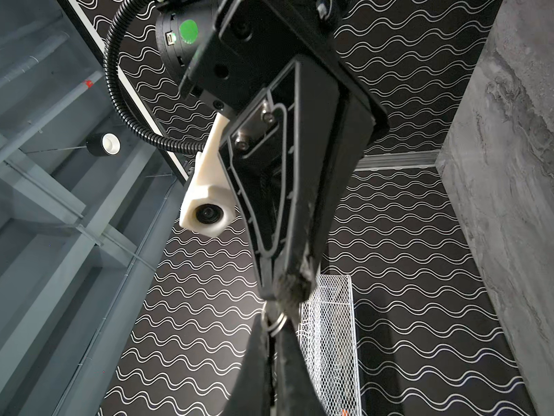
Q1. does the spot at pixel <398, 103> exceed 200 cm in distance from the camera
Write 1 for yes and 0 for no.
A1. 0

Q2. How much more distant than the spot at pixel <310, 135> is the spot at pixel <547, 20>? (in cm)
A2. Approx. 27.1 cm

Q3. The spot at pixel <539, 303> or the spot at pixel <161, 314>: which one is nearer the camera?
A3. The spot at pixel <539, 303>

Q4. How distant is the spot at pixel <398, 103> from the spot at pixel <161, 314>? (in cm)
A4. Approx. 91.8 cm

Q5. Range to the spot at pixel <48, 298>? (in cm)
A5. Approx. 156.4 cm

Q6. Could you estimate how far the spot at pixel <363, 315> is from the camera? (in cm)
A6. Approx. 61.0 cm

